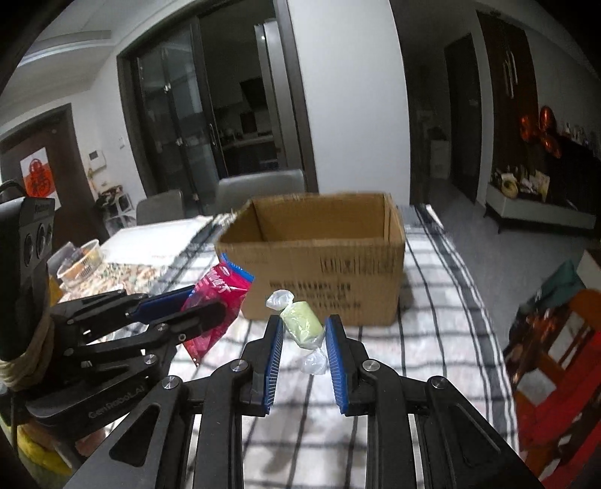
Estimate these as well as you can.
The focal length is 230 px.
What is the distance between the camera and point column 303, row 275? Roughly 28 cm
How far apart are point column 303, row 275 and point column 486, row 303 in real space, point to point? Roughly 144 cm
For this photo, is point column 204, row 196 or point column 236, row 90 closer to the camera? Point column 204, row 196
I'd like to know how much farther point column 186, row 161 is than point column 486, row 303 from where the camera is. Roughly 50 cm
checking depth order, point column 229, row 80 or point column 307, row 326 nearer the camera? Point column 307, row 326
